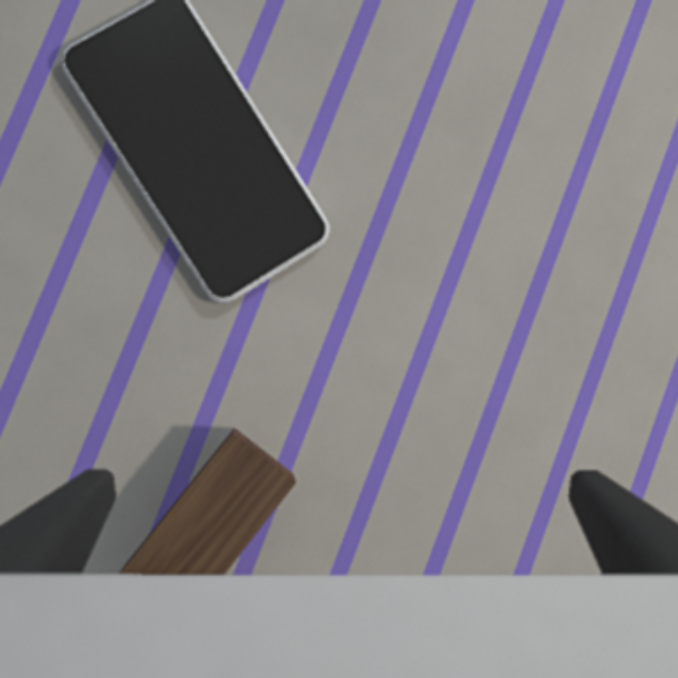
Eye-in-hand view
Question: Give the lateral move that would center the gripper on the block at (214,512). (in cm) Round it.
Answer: 6 cm left

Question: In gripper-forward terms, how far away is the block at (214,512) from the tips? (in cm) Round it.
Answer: 16 cm

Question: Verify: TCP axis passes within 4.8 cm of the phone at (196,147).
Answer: no

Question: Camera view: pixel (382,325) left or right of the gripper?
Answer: right

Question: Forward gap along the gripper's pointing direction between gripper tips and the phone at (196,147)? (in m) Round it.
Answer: 0.24 m

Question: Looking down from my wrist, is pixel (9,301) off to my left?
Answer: yes

